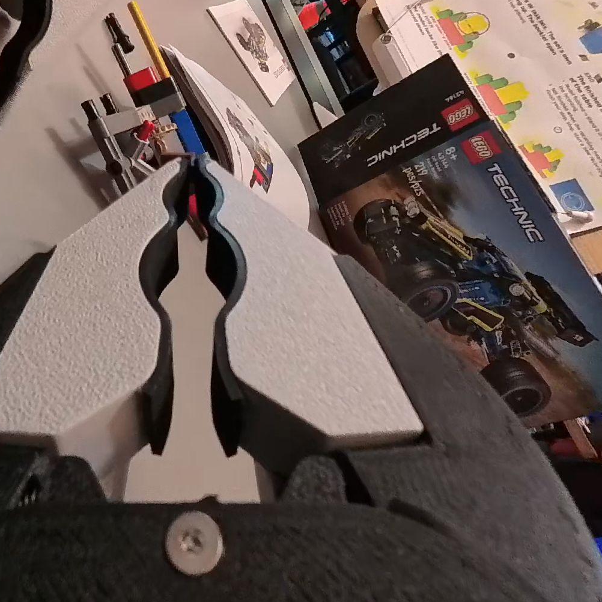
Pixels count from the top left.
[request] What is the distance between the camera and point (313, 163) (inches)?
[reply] About 16.6 inches from the camera.
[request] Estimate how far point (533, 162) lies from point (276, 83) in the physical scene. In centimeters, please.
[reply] Roughly 24.2 centimeters in a straight line.
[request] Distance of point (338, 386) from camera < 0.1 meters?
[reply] Yep
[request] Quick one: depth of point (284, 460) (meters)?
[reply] The depth is 0.077 meters.
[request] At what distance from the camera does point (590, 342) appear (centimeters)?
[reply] Depth: 34.0 centimeters.
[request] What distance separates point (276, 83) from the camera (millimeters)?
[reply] 458 millimeters or so.
